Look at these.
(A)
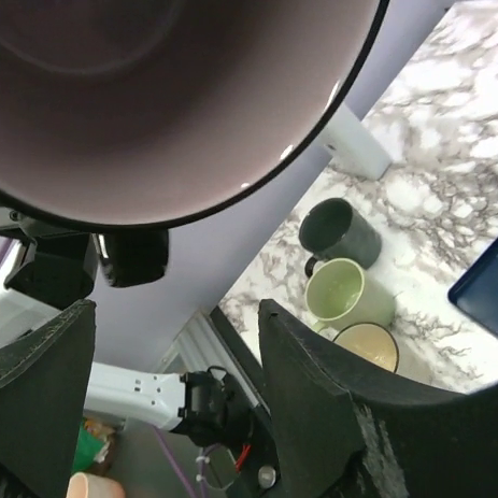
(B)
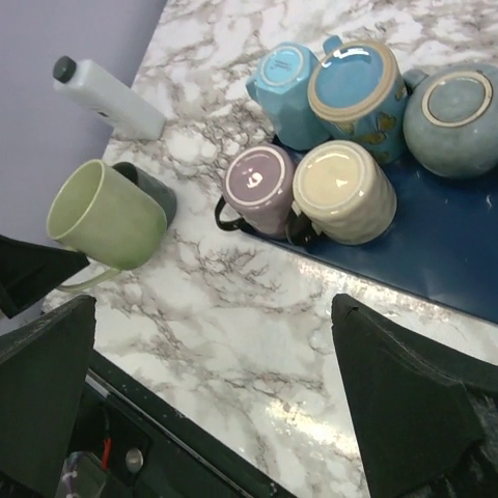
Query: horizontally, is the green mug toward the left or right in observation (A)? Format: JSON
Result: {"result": "right"}
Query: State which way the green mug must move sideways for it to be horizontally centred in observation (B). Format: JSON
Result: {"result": "right"}
